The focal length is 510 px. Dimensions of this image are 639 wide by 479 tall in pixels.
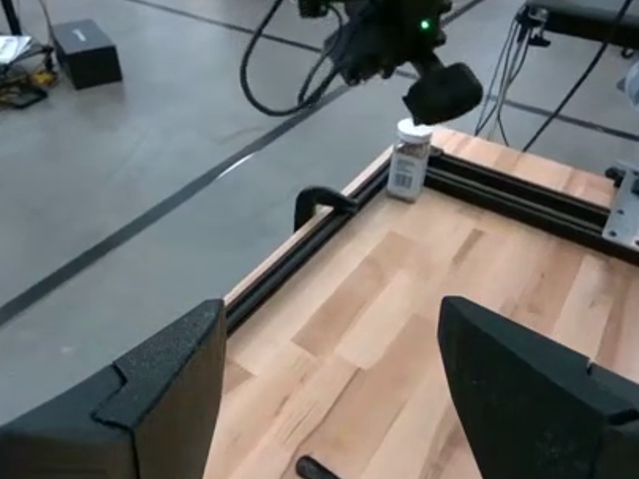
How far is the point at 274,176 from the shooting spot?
7.465ft

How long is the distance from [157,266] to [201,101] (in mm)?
1312

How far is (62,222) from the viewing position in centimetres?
200.7

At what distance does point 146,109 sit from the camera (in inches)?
107.55

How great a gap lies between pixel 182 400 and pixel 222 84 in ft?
10.15

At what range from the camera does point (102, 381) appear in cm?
6.8

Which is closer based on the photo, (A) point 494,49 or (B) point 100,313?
(B) point 100,313

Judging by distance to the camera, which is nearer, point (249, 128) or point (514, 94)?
point (249, 128)

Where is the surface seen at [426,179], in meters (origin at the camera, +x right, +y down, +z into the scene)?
(0.152, -0.087, 0.745)

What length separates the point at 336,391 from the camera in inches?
19.33

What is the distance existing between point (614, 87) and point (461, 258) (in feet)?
9.63

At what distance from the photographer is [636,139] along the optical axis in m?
2.59

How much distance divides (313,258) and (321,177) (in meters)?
1.68

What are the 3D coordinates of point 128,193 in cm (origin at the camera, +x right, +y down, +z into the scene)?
(-82.5, -19.8, 215.9)

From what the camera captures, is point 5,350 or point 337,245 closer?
point 337,245

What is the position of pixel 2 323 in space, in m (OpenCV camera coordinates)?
(-1.037, 0.275, 1.606)

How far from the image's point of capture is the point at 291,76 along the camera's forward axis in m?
3.09

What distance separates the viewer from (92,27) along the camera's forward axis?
3.07 metres

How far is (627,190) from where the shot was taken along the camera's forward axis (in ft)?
2.36

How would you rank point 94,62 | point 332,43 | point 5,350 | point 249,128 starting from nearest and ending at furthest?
point 332,43, point 5,350, point 249,128, point 94,62

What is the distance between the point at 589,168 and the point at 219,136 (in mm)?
1745

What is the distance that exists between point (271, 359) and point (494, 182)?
42.5cm

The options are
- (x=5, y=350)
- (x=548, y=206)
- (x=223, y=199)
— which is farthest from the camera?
(x=223, y=199)
